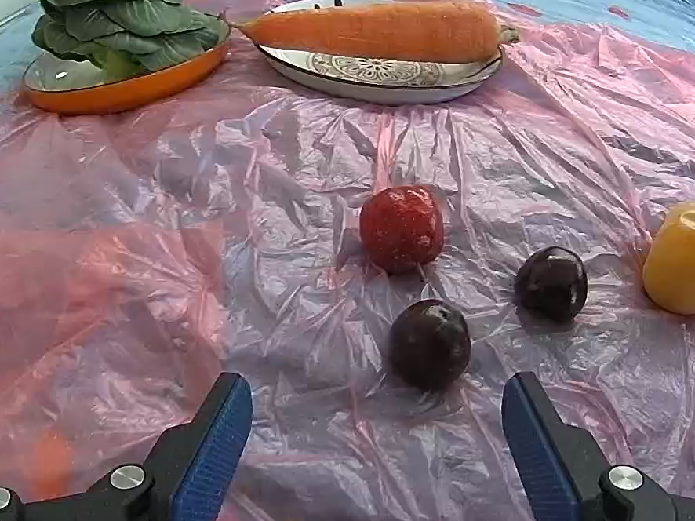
Which one is closer to the lens, the carrot located at 433,29 or the pink plastic sheet located at 76,274, in this image? Answer in JSON.
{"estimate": "pink plastic sheet"}

Tell me the width of the red fruit located at 402,224 in the real world. I need it in mm. Answer in JSON.
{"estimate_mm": 32}

How far away does the red fruit located at 402,224 sit from the point where this was shot, in mm? Answer in JSON.
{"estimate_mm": 182}

